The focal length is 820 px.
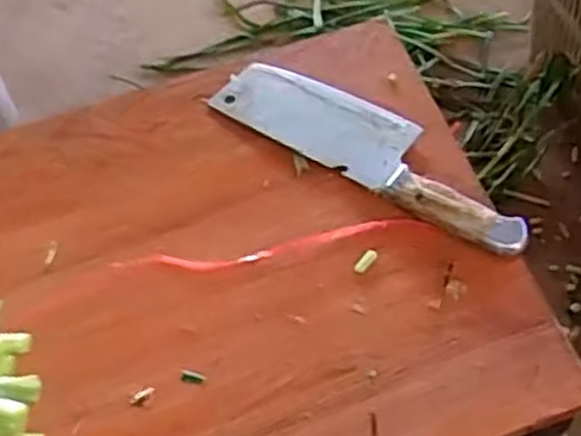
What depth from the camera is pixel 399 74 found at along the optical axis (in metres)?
0.695

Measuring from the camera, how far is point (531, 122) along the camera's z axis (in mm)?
1007

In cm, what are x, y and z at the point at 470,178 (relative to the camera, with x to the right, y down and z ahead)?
(14.1, -3.1, 63.3)

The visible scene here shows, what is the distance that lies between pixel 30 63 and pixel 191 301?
0.681 m

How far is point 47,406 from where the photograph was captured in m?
0.548

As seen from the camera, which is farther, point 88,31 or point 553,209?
point 88,31

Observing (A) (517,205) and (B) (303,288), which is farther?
(A) (517,205)

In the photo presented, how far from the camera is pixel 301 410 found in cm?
53.8

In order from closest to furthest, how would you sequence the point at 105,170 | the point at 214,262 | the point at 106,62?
the point at 214,262 < the point at 105,170 < the point at 106,62

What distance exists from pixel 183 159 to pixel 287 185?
9.2 centimetres

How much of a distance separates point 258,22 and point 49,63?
0.300 meters

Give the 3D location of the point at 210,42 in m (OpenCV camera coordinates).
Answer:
(-0.114, -0.250, 1.167)

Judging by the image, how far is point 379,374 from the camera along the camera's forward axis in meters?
0.543

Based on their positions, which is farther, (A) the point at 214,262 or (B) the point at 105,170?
(B) the point at 105,170

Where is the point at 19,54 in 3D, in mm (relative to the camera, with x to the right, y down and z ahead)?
(-378, -229, 1159)

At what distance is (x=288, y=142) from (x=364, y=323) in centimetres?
17.4

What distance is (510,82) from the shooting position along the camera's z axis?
3.489 ft

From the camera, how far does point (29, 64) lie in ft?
3.771

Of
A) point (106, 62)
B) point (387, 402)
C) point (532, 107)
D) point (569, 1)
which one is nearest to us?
point (387, 402)

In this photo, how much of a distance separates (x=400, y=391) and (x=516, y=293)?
10.9cm

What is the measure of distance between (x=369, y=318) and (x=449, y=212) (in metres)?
0.096

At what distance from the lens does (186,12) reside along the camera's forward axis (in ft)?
3.965

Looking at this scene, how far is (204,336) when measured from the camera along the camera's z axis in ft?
1.897
